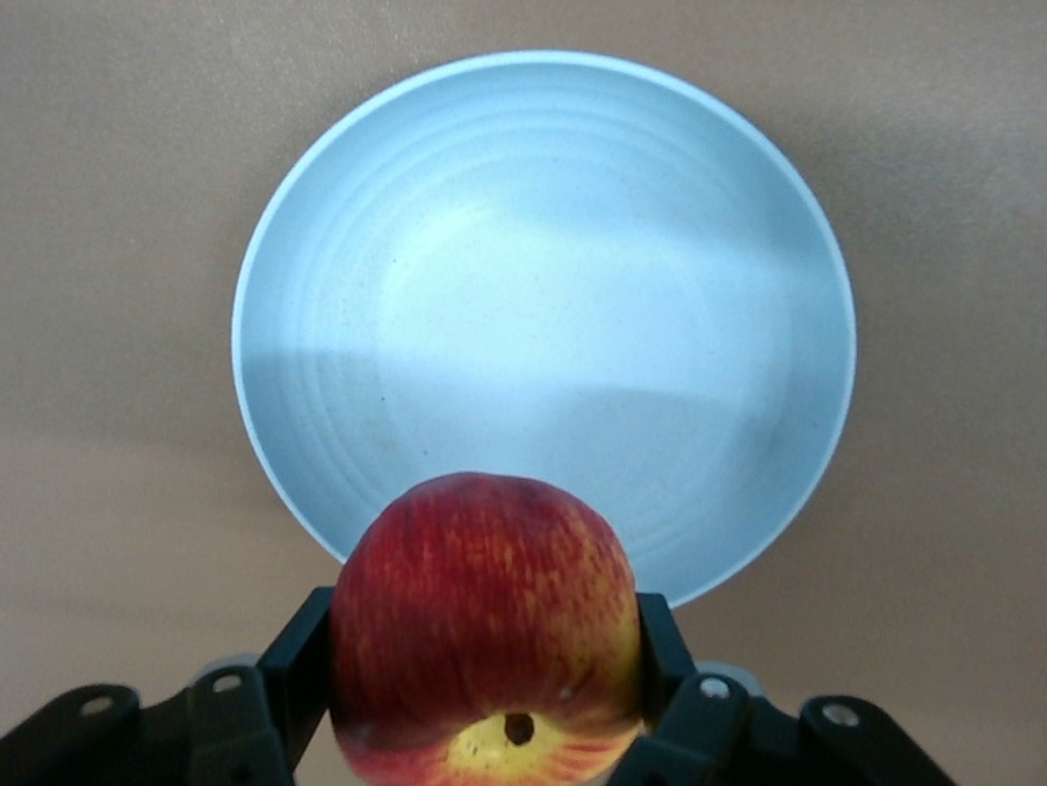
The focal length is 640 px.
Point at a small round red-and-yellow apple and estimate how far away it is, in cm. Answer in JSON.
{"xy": [485, 623], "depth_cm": 11.7}
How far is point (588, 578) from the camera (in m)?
0.127
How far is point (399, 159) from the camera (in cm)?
19.2
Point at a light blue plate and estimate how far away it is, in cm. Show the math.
Location: (543, 266)
Opposite edges: (241, 277), (854, 358)
Size in pixels = sqrt((854 - 241)^2 + (358 - 277)^2) = 618 px
Real size: about 19.1 cm
Depth = focal length * real size / size in pixels = 640 * 19.1 / 618 = 19.8 cm
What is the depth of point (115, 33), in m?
0.192
